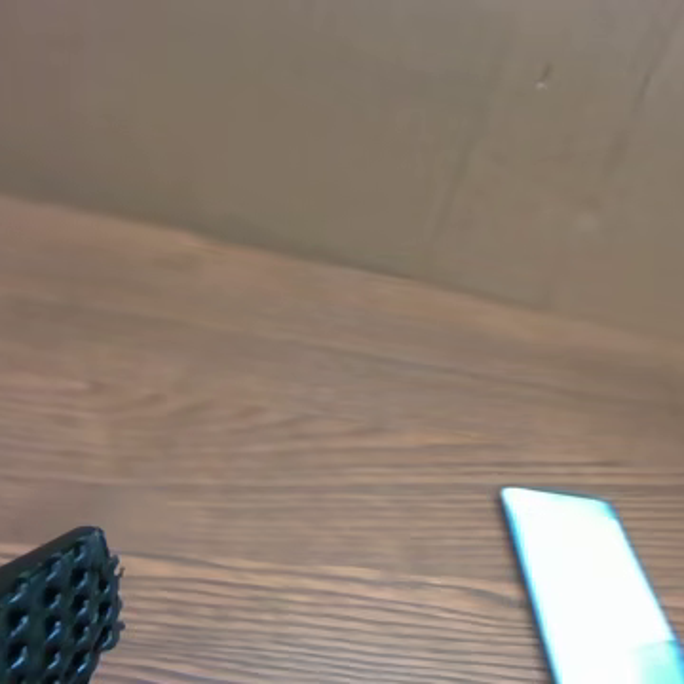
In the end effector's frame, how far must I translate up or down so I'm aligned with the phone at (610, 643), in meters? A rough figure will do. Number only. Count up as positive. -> -0.20
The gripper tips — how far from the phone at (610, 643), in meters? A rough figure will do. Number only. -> 0.26
